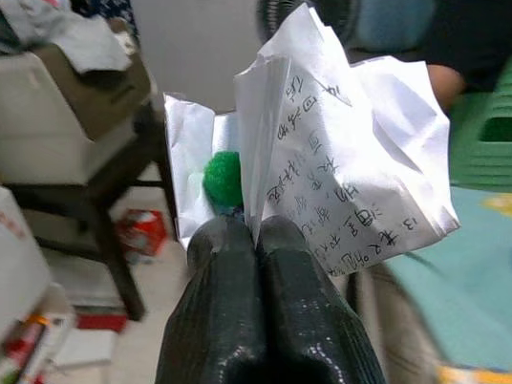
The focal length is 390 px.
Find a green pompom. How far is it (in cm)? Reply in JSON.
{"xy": [223, 170], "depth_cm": 11.9}
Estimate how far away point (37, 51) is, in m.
0.745
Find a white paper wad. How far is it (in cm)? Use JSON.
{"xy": [339, 141], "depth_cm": 10.2}
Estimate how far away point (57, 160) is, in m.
0.883
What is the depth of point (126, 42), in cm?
98.1
